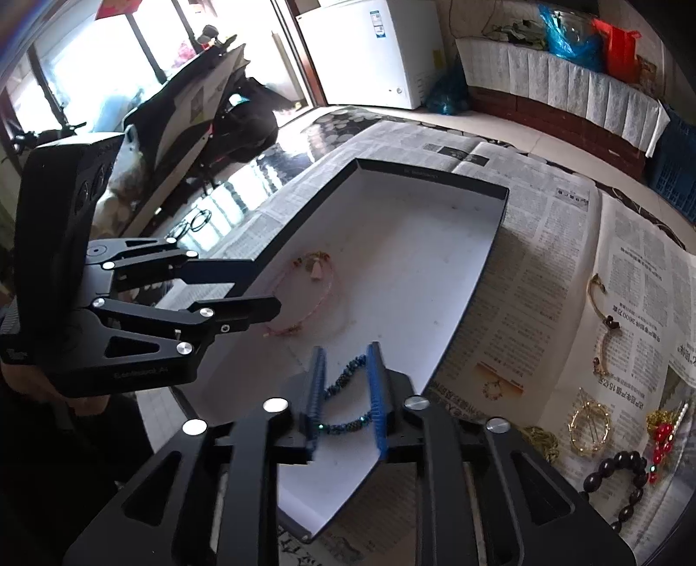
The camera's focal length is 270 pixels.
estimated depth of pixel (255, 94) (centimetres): 112.7
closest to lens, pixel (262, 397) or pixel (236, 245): pixel (262, 397)
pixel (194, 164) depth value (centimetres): 104.4
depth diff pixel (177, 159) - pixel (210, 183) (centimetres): -29.8
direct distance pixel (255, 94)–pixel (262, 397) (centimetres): 154.5
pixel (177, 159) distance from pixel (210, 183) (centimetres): 30.1
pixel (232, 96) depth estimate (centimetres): 103.6
